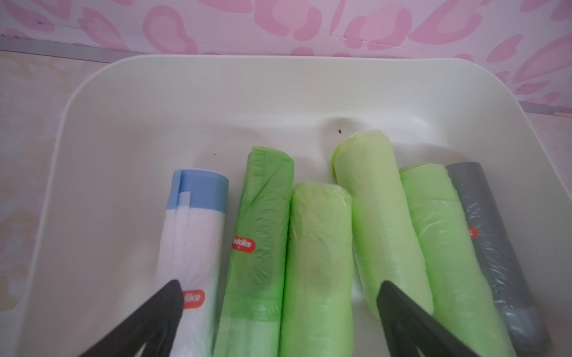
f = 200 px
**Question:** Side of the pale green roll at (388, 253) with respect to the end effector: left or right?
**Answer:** Right, I think.

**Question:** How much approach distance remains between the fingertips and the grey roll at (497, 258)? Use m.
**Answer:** 0.061m ahead.

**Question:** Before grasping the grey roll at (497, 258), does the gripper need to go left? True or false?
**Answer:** false

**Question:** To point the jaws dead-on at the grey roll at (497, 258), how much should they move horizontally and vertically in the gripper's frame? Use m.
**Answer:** To center the grey roll at (497, 258) on the tool axis, the gripper moves 0.187m right and 0.047m down.

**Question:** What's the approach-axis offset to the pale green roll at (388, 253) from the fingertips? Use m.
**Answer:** 0.052m or so.

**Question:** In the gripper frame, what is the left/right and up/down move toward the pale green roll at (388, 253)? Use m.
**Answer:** It's 0.085m right and 0.032m down in the gripper's frame.

